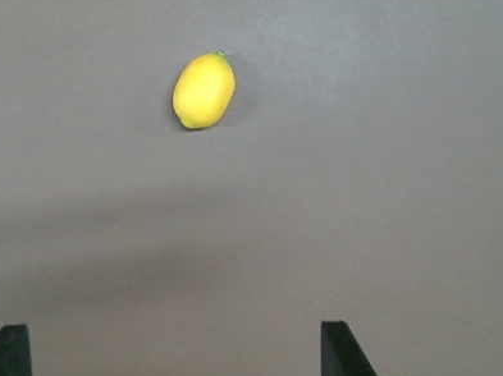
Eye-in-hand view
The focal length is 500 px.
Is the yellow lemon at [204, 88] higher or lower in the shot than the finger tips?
Higher.

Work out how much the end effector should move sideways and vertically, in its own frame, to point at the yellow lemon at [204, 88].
Right: 0.9 centimeters / up: 8.1 centimeters.

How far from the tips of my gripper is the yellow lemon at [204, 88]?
Roughly 38.6 centimeters.

